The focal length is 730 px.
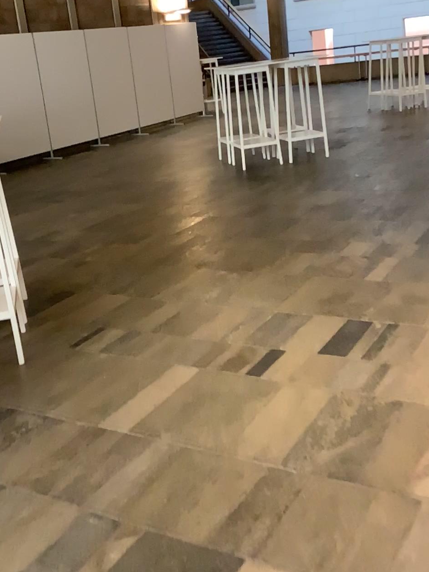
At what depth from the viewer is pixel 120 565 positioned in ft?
7.21

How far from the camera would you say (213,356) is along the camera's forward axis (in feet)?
11.6

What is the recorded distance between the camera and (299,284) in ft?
14.4

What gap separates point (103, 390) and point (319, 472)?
1.16 metres

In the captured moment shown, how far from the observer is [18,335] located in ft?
12.6

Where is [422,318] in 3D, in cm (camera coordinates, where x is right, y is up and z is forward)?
(103, -16, 368)

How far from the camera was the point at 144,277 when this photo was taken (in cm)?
477

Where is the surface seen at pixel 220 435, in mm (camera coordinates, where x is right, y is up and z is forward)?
(21, -568, 2834)

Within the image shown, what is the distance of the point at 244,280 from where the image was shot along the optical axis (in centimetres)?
454

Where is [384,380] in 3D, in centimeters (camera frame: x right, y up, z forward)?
(71, -39, 312)

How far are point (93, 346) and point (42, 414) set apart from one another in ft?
2.31

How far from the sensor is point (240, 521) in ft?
7.66

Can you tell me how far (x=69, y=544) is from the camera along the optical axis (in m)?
2.30

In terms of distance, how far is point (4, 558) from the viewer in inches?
89.2
